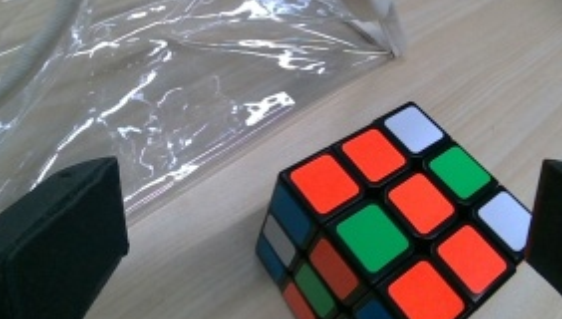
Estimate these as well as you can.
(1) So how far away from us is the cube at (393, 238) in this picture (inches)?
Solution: Roughly 4.4in from the viewpoint.
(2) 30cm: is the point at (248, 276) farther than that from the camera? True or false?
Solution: false
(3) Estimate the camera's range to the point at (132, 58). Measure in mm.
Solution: 205mm from the camera.
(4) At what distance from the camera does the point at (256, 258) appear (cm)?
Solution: That's 16.1cm.
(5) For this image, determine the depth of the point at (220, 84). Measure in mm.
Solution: I'd say 207mm.
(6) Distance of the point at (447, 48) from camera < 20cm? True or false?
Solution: false
